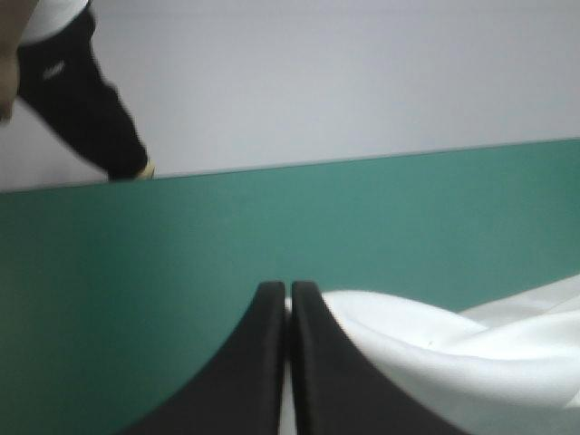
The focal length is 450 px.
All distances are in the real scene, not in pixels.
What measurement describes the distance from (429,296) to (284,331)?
520 mm

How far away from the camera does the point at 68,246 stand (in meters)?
0.558

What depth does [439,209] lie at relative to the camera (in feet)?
2.172

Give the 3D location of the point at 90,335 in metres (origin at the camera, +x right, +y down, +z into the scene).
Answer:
(-0.216, 0.155, 0.498)

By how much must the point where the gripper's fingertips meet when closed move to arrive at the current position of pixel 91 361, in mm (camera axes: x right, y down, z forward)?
(-209, 146, 363)

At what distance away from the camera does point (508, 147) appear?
2.496ft

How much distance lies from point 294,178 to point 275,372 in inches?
23.17

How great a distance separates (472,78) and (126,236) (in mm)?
719

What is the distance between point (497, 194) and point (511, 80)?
34.5cm

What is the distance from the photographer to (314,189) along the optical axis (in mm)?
657

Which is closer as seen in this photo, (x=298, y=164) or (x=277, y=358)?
(x=277, y=358)

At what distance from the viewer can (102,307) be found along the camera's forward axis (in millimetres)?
518

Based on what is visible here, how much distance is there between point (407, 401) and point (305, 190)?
23.19 inches

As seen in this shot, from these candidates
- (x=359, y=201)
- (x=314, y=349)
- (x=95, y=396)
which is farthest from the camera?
(x=359, y=201)

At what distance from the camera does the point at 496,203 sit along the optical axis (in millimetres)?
684

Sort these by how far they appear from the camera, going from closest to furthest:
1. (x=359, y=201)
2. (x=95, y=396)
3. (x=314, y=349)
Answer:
(x=314, y=349) → (x=95, y=396) → (x=359, y=201)

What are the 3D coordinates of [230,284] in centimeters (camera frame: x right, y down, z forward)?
(-6.9, 11.0, 55.3)

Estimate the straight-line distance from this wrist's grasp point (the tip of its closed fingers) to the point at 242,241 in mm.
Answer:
475

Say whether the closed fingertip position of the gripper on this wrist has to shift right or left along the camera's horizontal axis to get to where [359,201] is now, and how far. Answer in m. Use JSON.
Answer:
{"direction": "right", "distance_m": 0.105}

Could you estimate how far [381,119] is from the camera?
0.794 meters

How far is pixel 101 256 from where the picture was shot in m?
0.555

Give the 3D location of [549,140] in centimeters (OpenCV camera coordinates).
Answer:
(45.6, -9.4, 78.5)

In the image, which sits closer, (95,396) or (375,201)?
(95,396)

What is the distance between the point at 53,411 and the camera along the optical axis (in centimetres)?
45.1

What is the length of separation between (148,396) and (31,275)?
7.95 inches

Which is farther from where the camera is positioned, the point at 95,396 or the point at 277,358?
the point at 95,396

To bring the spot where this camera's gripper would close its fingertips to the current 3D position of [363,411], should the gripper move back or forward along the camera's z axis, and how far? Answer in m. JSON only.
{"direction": "back", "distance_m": 0.057}
